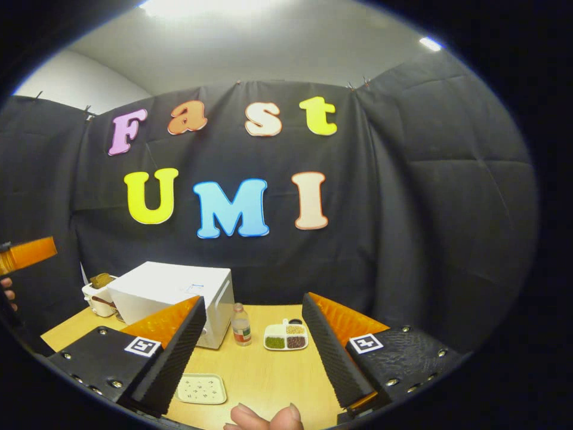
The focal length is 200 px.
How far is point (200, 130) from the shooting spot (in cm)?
80.1

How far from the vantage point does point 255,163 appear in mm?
834

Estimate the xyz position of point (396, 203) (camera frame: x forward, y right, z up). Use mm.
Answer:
(735, 482, 56)

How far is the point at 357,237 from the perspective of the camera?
875 mm

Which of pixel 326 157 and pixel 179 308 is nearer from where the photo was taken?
pixel 179 308

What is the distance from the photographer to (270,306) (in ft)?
2.506

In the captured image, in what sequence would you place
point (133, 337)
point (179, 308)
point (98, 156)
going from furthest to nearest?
point (98, 156) > point (179, 308) > point (133, 337)

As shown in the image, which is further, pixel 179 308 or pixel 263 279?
pixel 263 279

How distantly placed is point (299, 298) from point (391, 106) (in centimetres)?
121.9

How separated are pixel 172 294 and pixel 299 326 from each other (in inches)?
18.46

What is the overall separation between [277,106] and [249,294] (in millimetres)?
1080

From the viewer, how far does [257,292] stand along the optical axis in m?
0.818

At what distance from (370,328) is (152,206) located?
981 millimetres

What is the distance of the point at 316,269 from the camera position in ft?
2.792

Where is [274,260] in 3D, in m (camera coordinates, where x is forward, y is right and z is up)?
(0.829, -0.050, -0.231)

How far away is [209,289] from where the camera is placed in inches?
19.66

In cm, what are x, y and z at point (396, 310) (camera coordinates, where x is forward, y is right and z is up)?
(57.1, 45.8, -41.1)

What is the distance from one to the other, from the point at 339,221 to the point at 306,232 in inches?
6.80

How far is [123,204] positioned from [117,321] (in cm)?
67.9

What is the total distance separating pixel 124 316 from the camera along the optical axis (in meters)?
0.402

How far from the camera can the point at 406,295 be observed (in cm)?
56.7

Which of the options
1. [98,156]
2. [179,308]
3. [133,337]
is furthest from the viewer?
[98,156]
